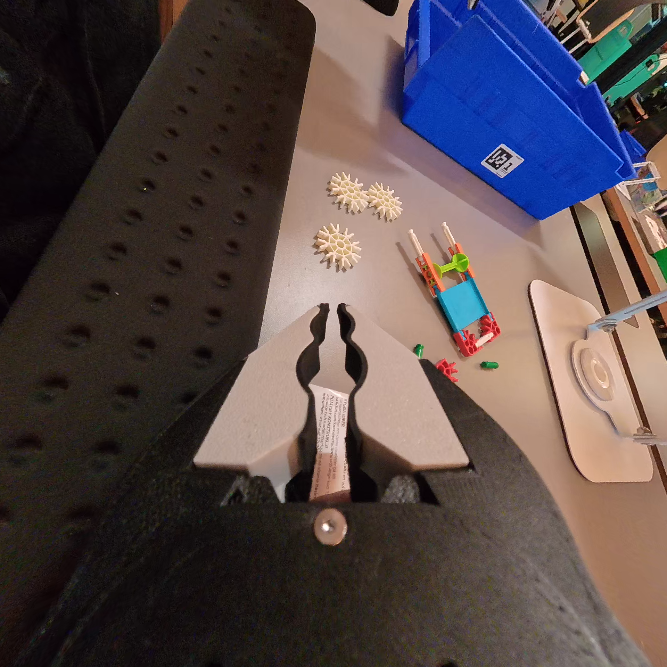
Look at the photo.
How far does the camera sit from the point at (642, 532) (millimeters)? about 283 millimeters
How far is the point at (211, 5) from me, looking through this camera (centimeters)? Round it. about 21 centimeters
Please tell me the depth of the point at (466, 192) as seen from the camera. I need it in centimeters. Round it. about 35 centimeters
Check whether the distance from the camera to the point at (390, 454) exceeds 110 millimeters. no
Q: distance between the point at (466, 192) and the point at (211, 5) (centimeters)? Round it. about 30 centimeters
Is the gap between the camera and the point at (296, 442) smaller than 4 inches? yes
